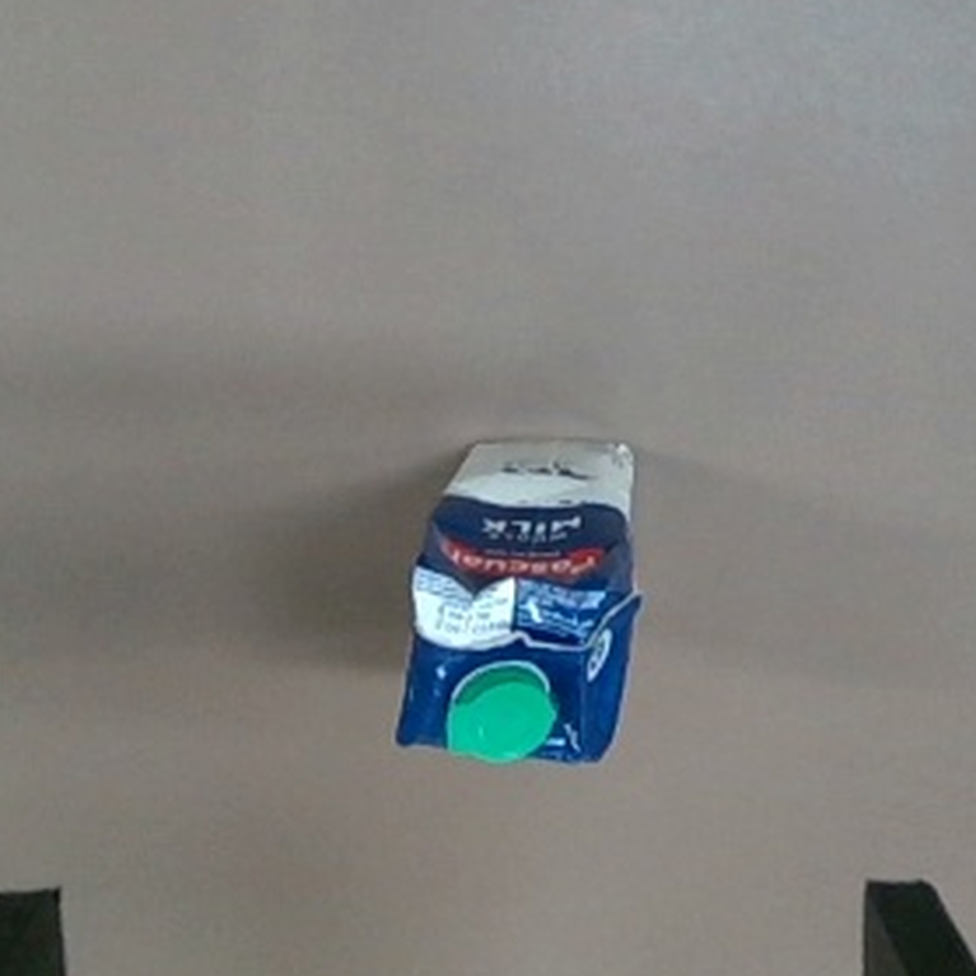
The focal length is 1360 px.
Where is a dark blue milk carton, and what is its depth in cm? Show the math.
Location: (526, 599)
Opposite edges: (412, 589), (635, 610)
Size in the image = sqrt((635 - 412)^2 + (610 - 589)^2) = 224 px
True size: about 7.4 cm
Depth = focal length * true size / size in the image = 1360 * 7.4 / 224 = 44.9 cm
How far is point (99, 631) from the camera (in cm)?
63.8
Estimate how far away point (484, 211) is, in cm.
60.2
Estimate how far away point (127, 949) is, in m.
0.669
